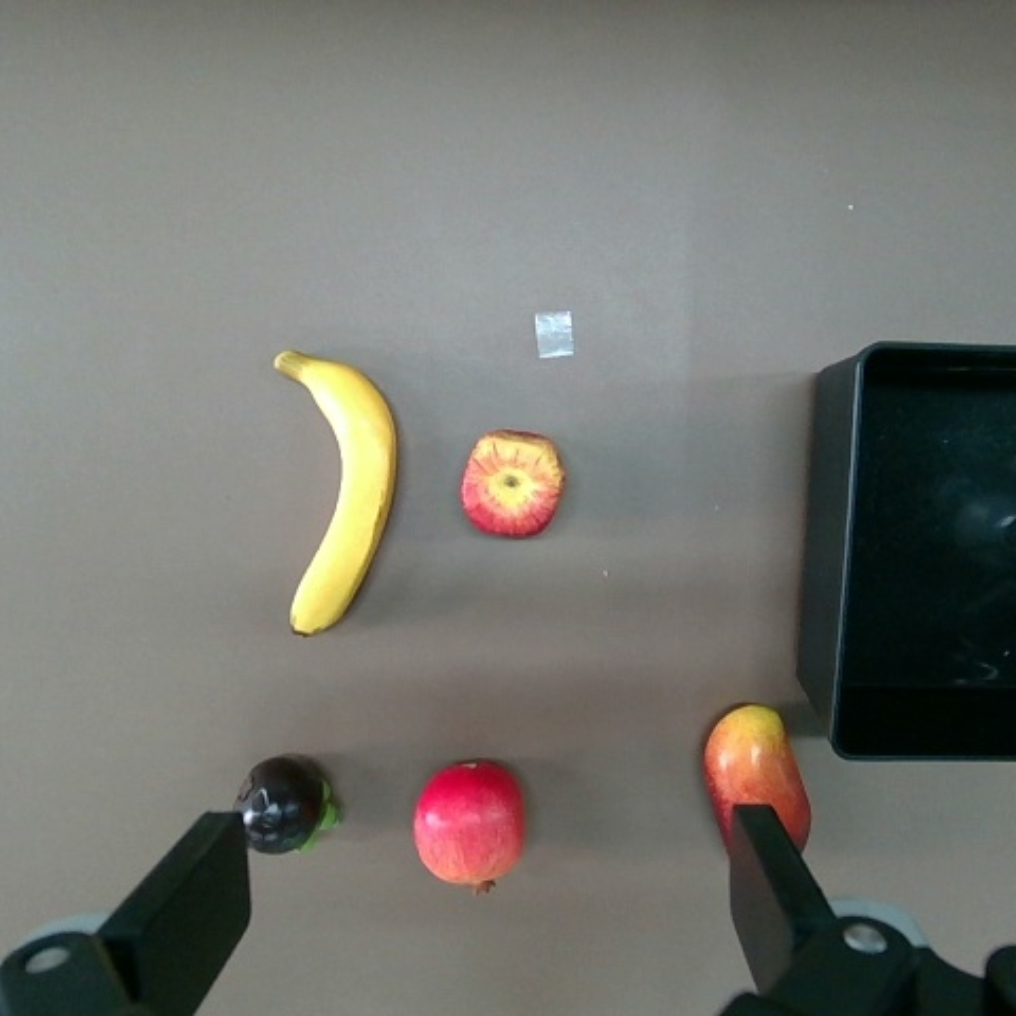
An arm moving in from the image's right side grabs the first object it reaches horizontally. Which is it, the apple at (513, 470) or the banana?
The apple.

If a line-scan sensor read this frame column by column starting from the right edge, which would it capture first, the banana or the apple?
The apple.

